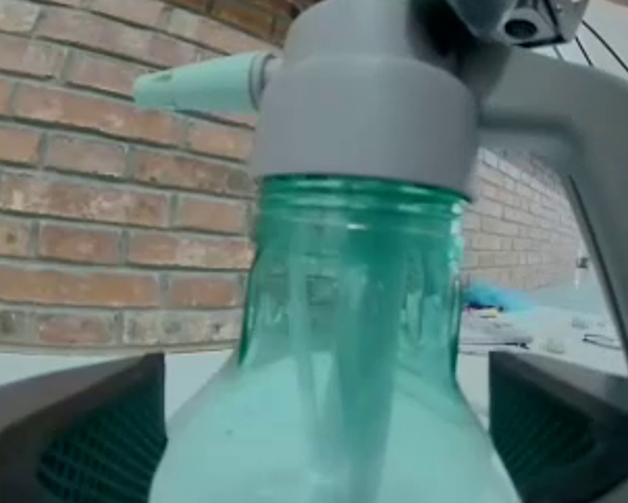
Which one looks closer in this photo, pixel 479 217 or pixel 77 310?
pixel 77 310

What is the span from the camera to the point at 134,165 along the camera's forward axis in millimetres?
397

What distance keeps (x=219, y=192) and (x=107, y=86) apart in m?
0.226

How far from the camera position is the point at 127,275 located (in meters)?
0.412

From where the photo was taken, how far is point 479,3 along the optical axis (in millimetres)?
70

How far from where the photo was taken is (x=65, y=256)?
362 mm

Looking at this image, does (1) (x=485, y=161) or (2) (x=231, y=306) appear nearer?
(2) (x=231, y=306)

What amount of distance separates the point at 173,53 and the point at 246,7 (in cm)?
16.4

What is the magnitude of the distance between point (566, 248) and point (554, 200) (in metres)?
0.482

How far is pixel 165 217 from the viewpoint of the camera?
432 millimetres

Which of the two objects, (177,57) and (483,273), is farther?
(483,273)

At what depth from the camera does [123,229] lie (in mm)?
402

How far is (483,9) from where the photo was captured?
0.236ft

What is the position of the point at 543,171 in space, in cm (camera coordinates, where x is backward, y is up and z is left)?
(-132.3, 37.8, -116.5)

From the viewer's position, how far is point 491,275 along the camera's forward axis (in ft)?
3.373

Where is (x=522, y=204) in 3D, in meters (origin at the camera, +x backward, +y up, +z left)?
(-1.169, 0.180, -0.892)

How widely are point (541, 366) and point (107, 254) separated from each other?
0.470 metres

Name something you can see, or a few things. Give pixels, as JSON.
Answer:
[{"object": "mint nozzle", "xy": [194, 86]}]
